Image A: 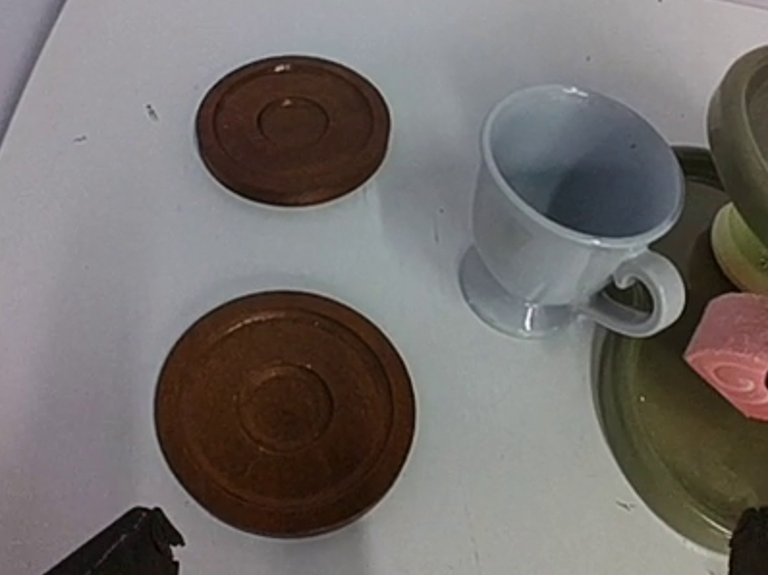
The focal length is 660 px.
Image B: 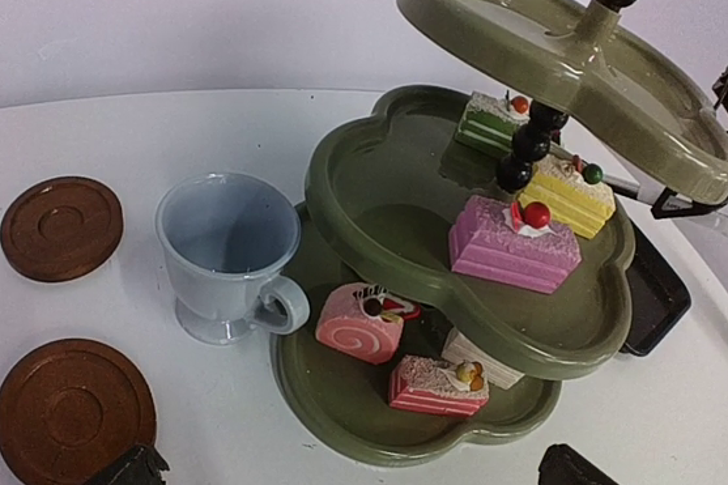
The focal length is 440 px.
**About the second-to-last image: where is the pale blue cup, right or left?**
Right.

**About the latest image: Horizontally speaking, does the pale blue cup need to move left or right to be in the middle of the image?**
Right.

